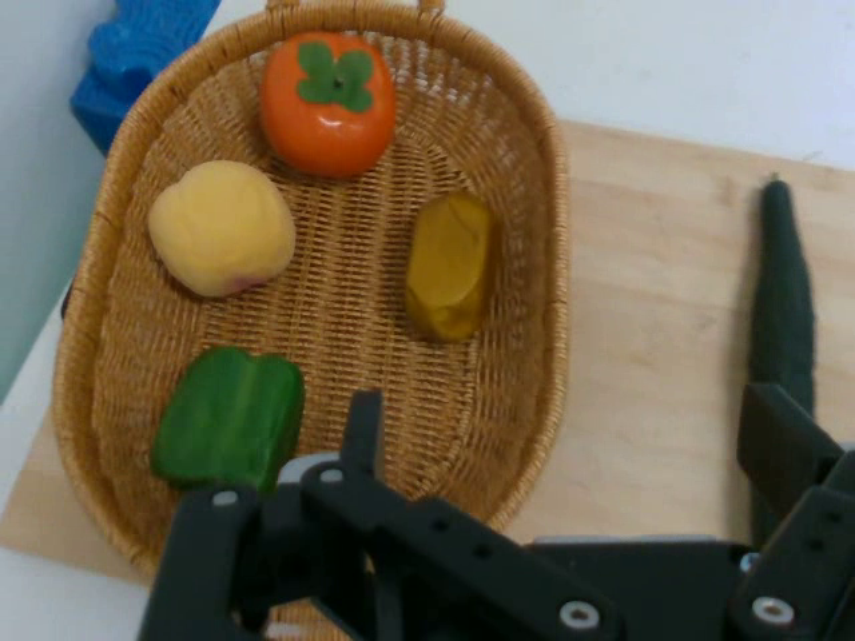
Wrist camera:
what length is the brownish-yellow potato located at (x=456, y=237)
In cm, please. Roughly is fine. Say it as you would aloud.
nine centimetres
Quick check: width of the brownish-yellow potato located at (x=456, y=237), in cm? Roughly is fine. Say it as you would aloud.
five centimetres
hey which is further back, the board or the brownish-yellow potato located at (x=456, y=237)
the board
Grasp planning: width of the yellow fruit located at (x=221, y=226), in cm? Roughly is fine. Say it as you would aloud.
eight centimetres
